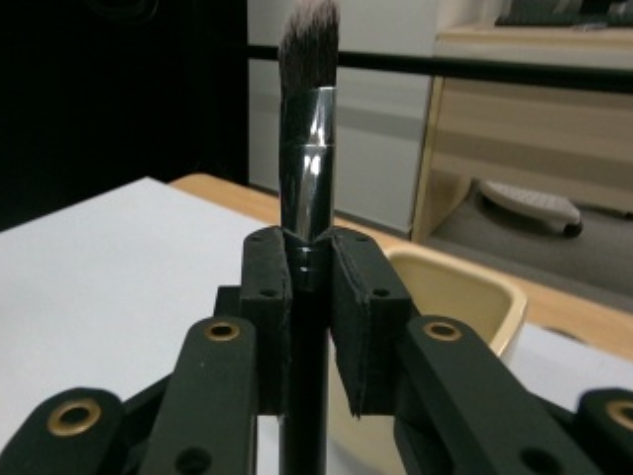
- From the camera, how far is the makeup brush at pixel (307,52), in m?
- 0.082 m
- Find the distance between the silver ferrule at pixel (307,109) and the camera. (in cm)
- 8.2 cm
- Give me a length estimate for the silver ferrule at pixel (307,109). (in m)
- 0.038 m
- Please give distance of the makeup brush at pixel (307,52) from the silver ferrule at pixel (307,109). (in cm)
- 1.1 cm
